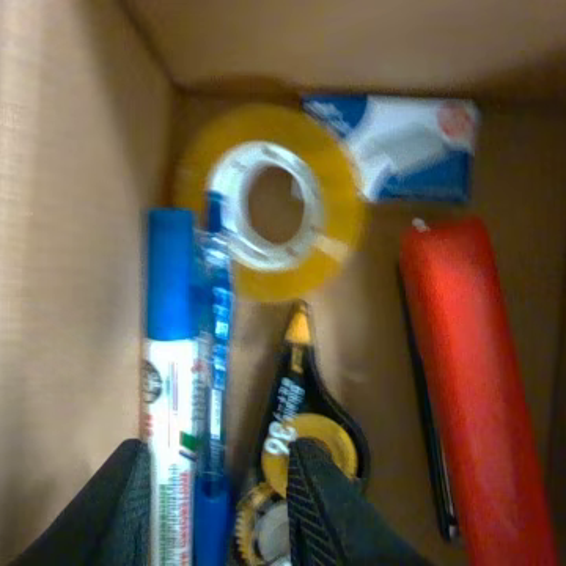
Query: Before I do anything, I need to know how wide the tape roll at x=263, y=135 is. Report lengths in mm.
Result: 39 millimetres
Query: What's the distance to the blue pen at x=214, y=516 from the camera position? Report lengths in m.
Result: 0.163 metres
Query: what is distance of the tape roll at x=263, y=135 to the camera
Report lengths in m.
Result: 0.147 metres
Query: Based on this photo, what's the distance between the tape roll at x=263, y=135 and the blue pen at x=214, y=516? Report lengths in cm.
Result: 11.9 centimetres
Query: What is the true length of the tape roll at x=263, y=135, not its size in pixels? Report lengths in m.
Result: 0.056 metres
